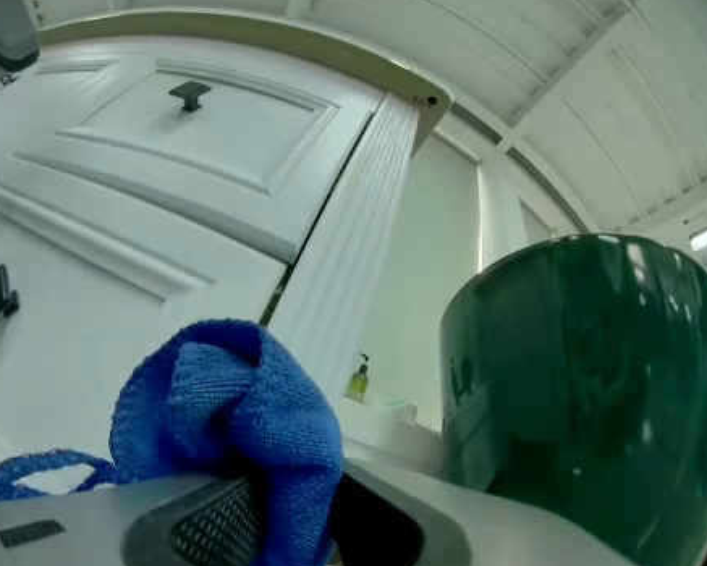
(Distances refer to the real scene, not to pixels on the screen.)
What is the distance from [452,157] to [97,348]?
232.1cm

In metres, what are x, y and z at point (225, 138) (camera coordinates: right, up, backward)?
(-0.098, 0.125, -0.178)

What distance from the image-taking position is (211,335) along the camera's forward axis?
0.082 m

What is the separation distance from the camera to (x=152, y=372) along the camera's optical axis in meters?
0.077

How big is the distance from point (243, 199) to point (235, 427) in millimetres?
138

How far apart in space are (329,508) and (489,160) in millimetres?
2515

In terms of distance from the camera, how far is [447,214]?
150.4 cm

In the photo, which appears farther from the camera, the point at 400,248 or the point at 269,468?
the point at 400,248

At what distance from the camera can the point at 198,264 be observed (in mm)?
119

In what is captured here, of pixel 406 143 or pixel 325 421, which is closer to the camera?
pixel 325 421

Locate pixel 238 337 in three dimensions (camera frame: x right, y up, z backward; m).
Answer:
(-0.042, -0.019, -0.082)

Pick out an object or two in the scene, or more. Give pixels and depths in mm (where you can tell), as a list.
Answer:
- cabinet (156, 206): 126 mm
- bin (584, 400)
- blue cloth (243, 432): 63 mm

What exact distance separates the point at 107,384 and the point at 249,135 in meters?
0.212

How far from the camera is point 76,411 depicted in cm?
6.2

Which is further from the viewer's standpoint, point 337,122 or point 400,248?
point 400,248

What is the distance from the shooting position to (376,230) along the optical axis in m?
0.181

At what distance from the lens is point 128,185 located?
12.3 centimetres

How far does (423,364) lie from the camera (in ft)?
3.208
